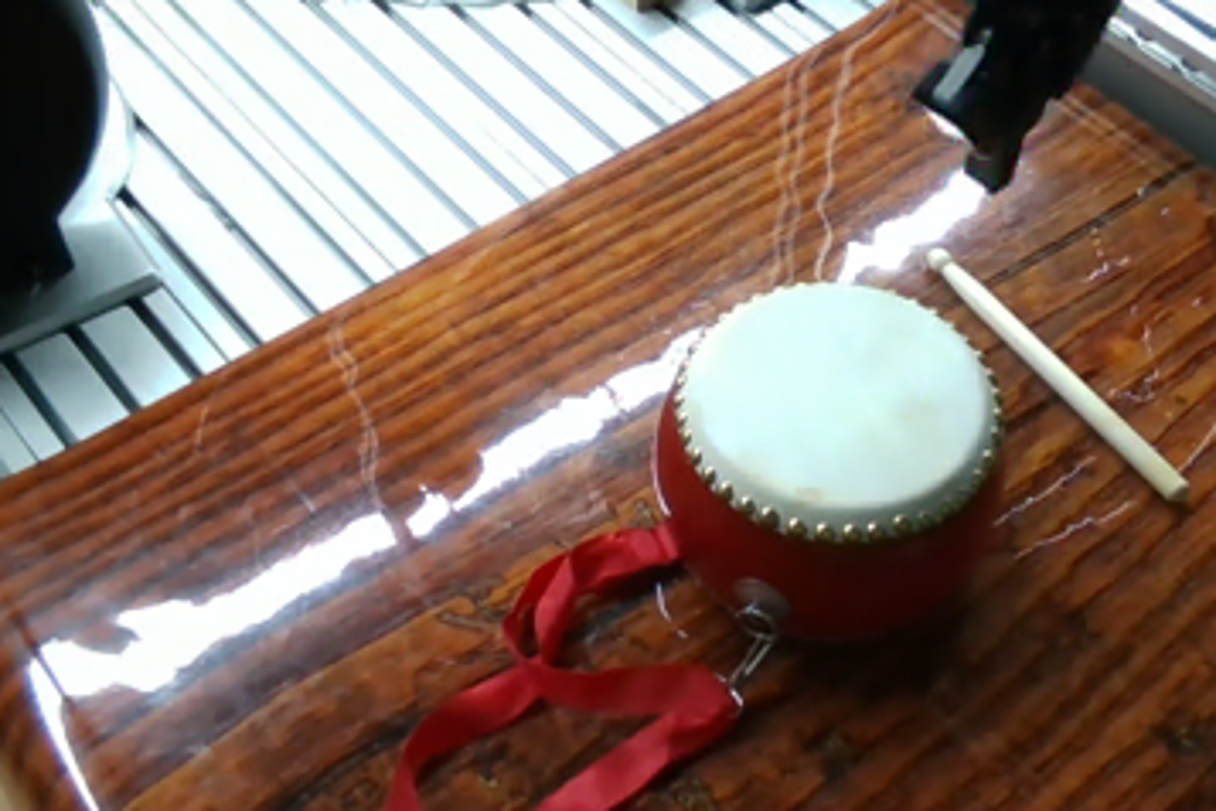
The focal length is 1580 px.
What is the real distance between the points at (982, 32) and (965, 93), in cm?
2.7
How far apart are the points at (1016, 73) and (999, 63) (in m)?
0.019
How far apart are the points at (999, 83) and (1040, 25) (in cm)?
4.0
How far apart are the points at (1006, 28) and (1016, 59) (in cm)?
2.7
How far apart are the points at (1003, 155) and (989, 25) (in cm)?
9.2
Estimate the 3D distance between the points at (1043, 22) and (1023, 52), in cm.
1.5
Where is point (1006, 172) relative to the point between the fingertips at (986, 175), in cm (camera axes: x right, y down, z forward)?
0.8, 0.1, -1.4
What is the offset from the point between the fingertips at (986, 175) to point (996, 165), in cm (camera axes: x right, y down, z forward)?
0.2, -0.1, -1.8
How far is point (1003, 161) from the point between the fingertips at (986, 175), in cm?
2.4
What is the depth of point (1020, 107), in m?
0.713
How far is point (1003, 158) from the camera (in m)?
0.754
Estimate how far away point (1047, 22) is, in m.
0.688
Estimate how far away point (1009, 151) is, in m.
0.751
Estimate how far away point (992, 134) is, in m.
0.719
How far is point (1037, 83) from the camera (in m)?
0.708
